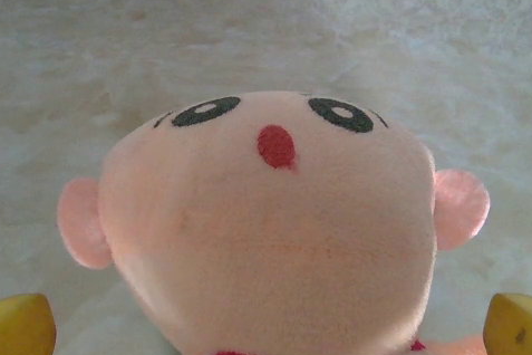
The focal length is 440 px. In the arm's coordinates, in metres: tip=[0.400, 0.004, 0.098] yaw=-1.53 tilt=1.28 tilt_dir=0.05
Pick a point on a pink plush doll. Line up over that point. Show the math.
Pink plush doll: pixel (268, 236)
Where the gripper would land: (273, 350)
Error right in the picture ≈ -0.001 m
Error up in the picture ≈ 0.022 m
Picture right, in the arm's axes = (cos(yaw), sin(yaw)) = (cos(-1.53), sin(-1.53)) = (0.041, -0.999)
Picture up, in the arm's axes = (-sin(yaw), cos(yaw)) = (0.999, 0.041)
Move = error right × picture right + error up × picture up = -0.001 × (0.041, -0.999) + 0.022 × (0.999, 0.041) = (0.022, 0.002) m
Goal = tip + move = (0.400, 0.004) + (0.022, 0.002) = (0.422, 0.006) m
Length of the move = √(0.022² + 0.002²) = 0.022 m
Lined up already (within 0.02 m)? 0.022 ≥ 0.02, so no
